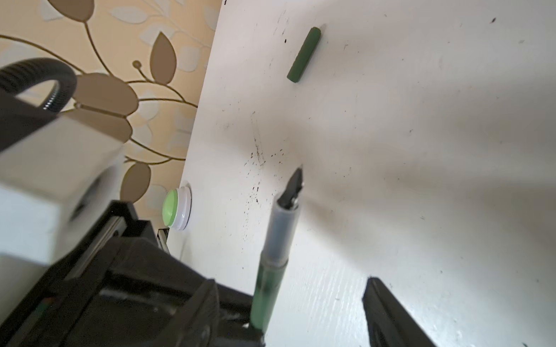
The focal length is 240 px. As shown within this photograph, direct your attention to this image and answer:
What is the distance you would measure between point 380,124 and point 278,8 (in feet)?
0.844

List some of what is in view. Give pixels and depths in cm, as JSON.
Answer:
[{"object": "table", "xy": [459, 96], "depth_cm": 13.8}, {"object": "green cap", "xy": [304, 54], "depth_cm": 25.4}]

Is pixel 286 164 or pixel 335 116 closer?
pixel 335 116

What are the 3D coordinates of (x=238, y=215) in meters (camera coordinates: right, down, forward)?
(-0.054, 0.054, 0.341)

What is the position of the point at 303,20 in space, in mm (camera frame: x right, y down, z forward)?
(32, -176, 279)

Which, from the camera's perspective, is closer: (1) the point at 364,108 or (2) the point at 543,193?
(2) the point at 543,193

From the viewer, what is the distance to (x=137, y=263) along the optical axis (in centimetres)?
12.8

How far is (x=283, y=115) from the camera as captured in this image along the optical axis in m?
0.284

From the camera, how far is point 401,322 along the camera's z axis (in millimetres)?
71

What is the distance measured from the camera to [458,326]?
129mm

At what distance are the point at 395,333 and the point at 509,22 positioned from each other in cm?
16.4

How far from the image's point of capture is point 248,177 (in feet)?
1.092

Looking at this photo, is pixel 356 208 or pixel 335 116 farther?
pixel 335 116

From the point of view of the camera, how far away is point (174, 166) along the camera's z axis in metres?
0.657

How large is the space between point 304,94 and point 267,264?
0.199m

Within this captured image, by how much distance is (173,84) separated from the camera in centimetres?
60.6

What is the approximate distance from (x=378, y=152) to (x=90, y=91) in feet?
1.997

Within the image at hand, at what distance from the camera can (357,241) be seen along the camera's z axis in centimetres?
18.4
